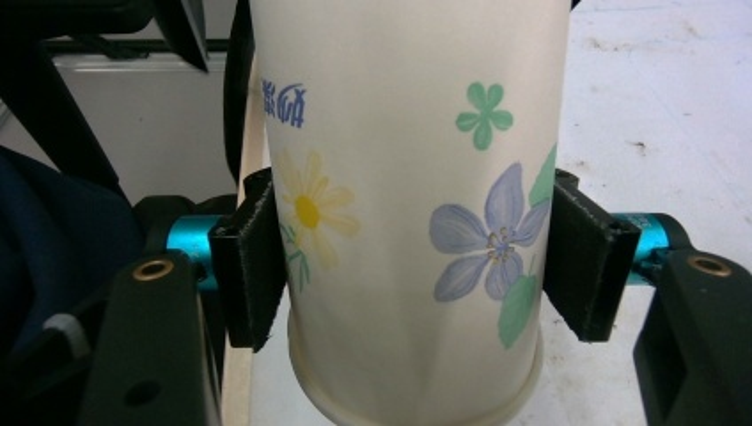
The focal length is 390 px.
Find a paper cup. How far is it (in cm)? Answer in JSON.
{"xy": [410, 86], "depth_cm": 6.0}
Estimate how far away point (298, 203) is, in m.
0.07
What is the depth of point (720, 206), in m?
0.24
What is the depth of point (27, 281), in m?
0.22
